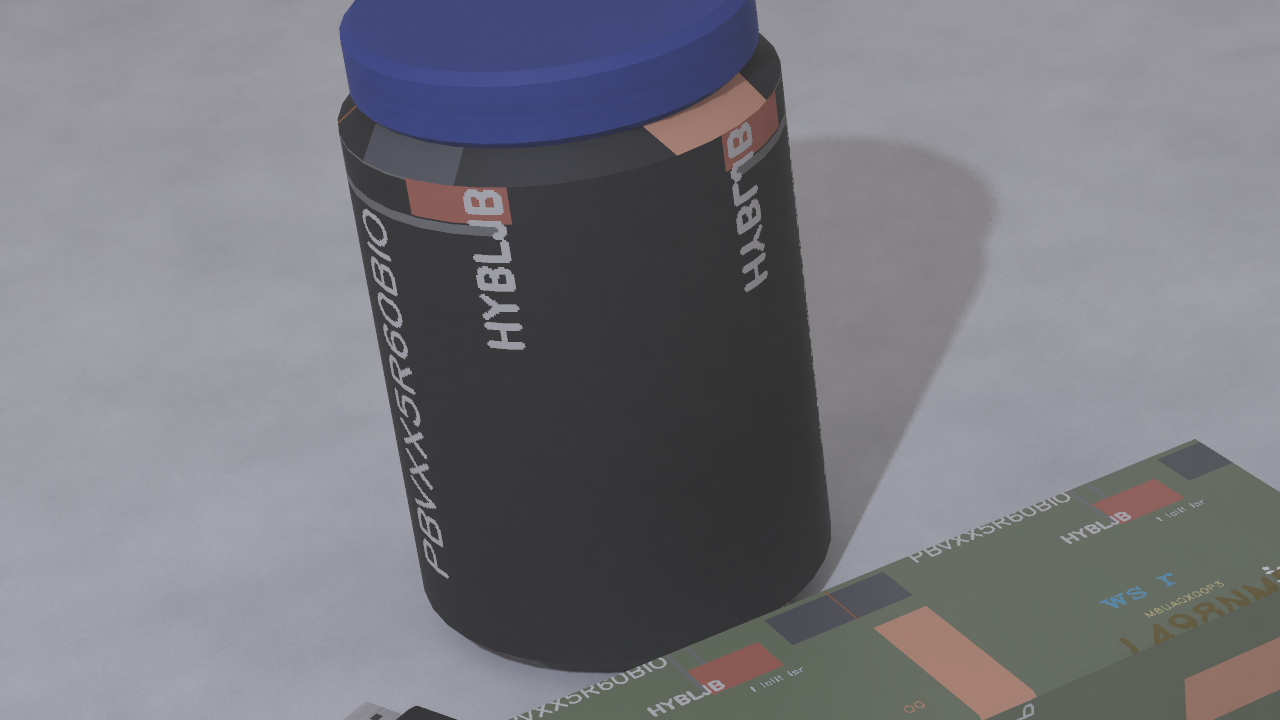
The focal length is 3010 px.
Operator: Hey, which is nearer the camera, the jar near <588, 316> or the surface at <1088, 318>?
Robot: The jar near <588, 316>, I think.
Operator: Roughly how far is the surface at <1088, 318> from the jar near <588, 316> in the actual scene? Report lengths in centimetres.
Robot: Around 18.5 cm.
Operator: what's the real distance the surface at <499, 550> to the surface at <179, 143>
Report lengths in centimetres.
Robot: Approximately 30.7 cm.
Operator: When you look at this photo, can you tell me which of the two, the surface at <179, 143> or the surface at <448, 421>, is positioned farther away from the camera that took it?
Robot: The surface at <179, 143> is farther.
Operator: Is the surface at <767, 595> nearer the camera than the surface at <276, 370> is?
Robot: yes
Operator: Camera-to-surface at <575, 187> range? Report lengths in centimetres.
Robot: Roughly 53.3 cm.
Operator: i need the depth for the surface at <499, 550>
Report lengths in centimetres.
Robot: Roughly 57.5 cm from the viewpoint.
